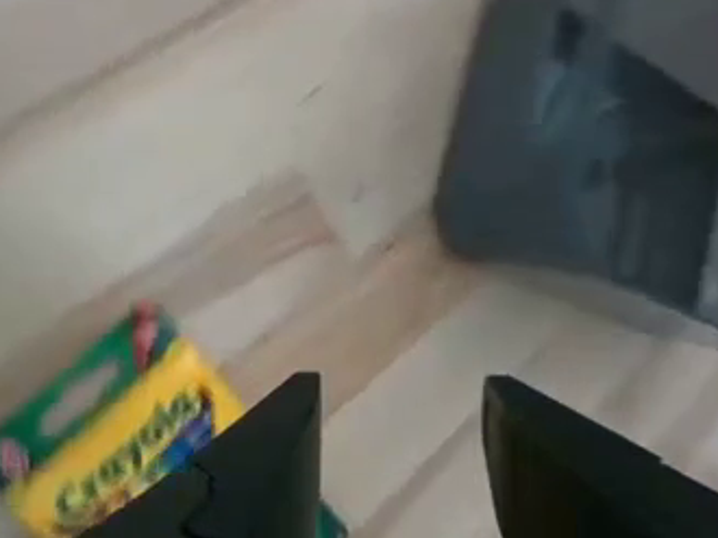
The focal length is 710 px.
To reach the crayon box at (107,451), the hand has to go left.
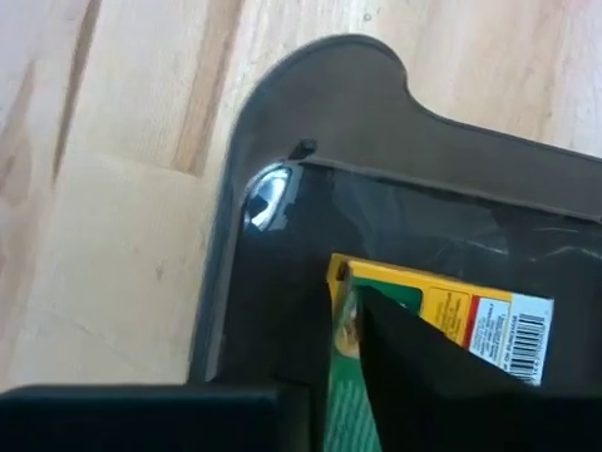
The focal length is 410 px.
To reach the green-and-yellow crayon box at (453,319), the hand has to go right.
